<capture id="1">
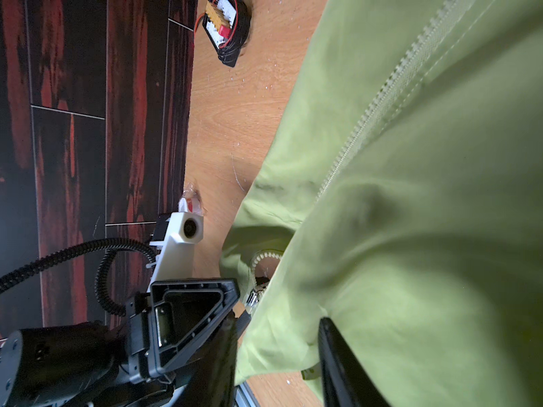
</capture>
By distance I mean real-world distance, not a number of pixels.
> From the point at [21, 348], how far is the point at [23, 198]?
Around 0.438 metres.
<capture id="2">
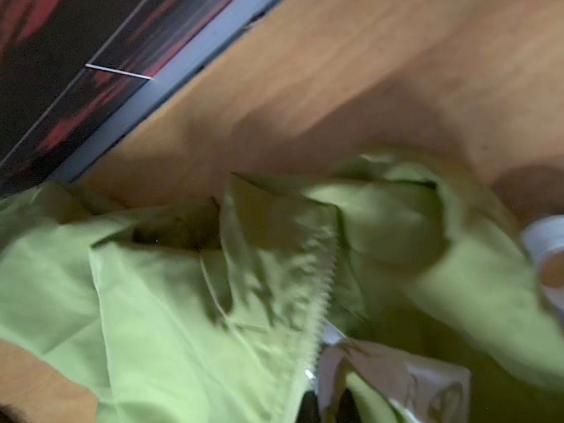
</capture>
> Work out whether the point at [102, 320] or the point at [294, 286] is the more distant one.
The point at [102, 320].
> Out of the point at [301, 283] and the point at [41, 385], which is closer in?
The point at [301, 283].
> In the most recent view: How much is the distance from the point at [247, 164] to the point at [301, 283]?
Around 0.119 metres.
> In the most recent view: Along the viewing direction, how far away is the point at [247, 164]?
Around 0.259 metres.
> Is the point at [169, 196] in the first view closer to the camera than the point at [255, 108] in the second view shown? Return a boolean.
False
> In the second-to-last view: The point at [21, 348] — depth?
Around 0.165 metres.
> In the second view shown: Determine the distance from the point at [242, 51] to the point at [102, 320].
Around 0.194 metres.
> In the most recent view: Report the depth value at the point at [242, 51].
Around 0.251 metres.
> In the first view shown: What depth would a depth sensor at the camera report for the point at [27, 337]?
Around 0.172 metres.
